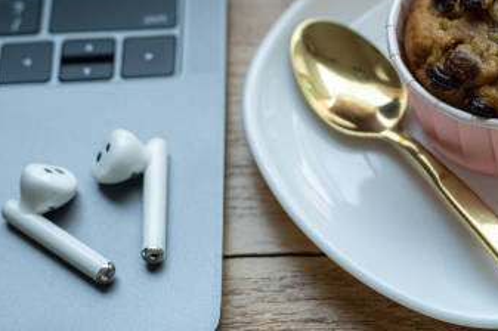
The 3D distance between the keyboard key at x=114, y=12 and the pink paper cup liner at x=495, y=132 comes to 13.3 cm.
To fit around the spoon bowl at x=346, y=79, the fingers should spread 2.7 cm.
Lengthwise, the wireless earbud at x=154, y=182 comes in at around 3.8 cm.
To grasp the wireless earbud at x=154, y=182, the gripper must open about 1.9 cm.
